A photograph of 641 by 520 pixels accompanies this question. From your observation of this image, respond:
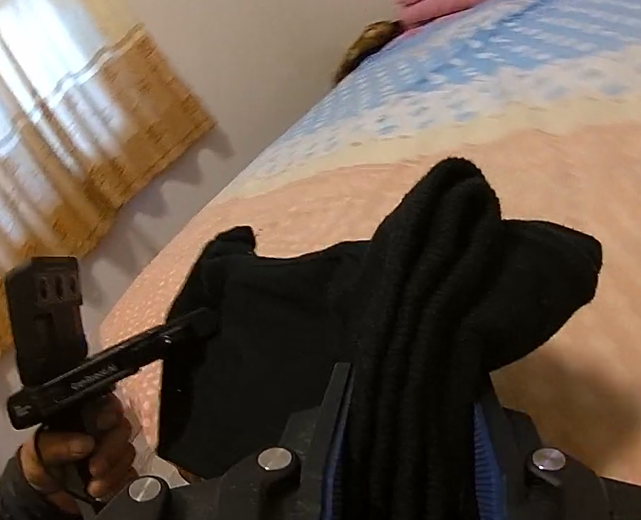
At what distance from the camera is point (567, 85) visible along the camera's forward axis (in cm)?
42.1

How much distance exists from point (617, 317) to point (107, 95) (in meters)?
1.88

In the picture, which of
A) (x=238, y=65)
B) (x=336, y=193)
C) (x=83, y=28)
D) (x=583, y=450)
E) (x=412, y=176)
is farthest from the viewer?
(x=238, y=65)

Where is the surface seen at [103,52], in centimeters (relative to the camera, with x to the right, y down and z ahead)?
(-95.8, -85.3, 153.4)

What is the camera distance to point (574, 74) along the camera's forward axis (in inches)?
17.01

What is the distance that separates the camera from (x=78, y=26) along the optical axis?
145.3 centimetres

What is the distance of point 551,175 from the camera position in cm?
30.9

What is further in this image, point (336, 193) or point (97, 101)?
point (97, 101)

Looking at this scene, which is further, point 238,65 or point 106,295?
point 238,65

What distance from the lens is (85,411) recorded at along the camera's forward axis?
260mm

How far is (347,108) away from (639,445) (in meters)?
0.95

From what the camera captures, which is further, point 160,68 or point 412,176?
point 160,68

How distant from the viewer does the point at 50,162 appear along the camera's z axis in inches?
56.56

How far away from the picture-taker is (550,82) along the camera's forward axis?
0.45 metres

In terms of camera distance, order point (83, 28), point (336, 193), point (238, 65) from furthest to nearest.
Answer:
point (238, 65)
point (83, 28)
point (336, 193)

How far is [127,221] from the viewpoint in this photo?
1705 mm

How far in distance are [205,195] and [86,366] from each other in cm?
175.1

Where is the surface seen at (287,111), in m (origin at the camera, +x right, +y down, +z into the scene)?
(-0.184, -0.749, 2.129)

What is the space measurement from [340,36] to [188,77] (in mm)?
964

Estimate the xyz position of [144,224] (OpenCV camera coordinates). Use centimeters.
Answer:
(-75.3, -14.6, 175.0)

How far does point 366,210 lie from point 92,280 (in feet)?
4.97

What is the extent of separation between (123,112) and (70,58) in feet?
1.18

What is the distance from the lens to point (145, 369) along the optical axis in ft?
1.78
